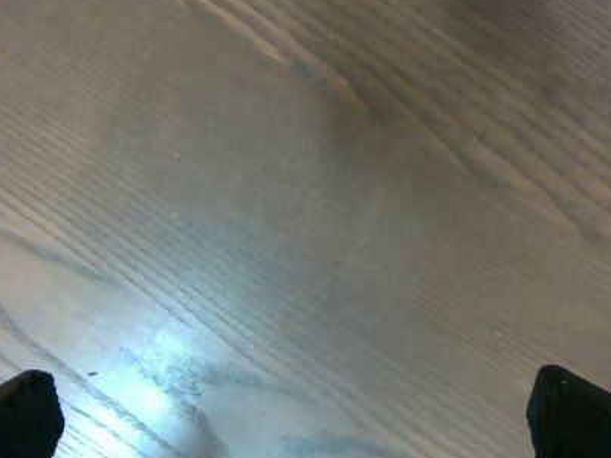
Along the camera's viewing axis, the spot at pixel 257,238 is 322 millimeters out.
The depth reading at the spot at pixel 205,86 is 319 millimeters.
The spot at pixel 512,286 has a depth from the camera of 332 millimeters.
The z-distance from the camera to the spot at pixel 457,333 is 331 millimeters.
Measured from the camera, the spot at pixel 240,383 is 324 millimeters away.
